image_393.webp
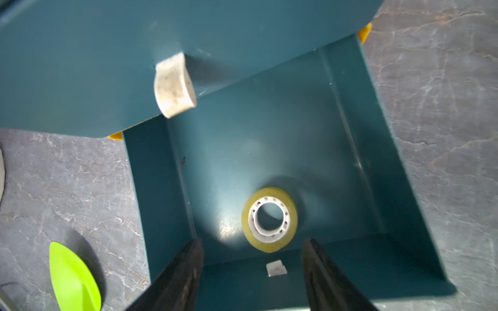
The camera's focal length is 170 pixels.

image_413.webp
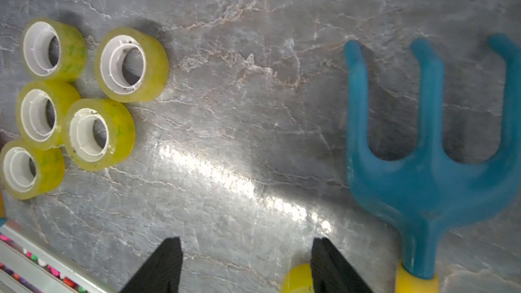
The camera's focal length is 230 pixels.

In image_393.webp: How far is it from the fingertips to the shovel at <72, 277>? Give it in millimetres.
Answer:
281 millimeters.
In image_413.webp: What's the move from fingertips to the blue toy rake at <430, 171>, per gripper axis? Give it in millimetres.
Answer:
86 millimeters to the right, 21 millimeters up, 25 millimeters forward.
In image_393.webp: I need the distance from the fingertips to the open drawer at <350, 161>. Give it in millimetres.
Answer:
115 millimeters.
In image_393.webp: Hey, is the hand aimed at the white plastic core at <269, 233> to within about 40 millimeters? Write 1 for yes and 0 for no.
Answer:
0
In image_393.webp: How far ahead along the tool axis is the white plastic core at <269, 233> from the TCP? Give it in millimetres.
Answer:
50 millimeters.
